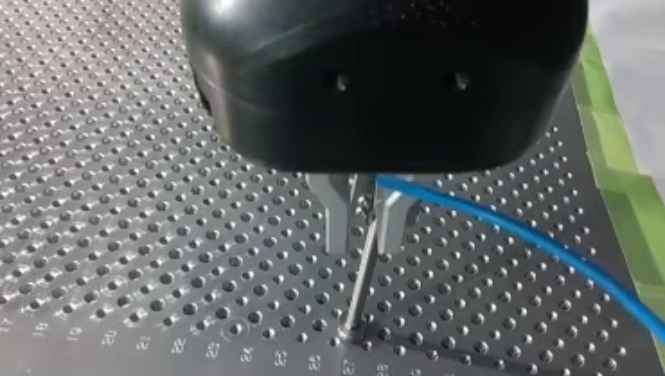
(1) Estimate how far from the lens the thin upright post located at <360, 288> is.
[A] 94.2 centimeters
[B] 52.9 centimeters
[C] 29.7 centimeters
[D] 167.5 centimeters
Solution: [C]
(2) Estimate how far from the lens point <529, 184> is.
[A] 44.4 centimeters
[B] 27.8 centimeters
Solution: [A]
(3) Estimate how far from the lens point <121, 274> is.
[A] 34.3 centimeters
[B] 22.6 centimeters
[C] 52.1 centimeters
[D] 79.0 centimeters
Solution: [A]
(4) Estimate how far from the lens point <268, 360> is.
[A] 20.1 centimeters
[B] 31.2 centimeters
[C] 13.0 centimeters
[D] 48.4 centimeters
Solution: [B]
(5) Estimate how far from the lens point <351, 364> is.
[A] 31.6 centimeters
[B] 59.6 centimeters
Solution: [A]
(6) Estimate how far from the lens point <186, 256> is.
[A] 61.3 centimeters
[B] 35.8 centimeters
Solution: [B]
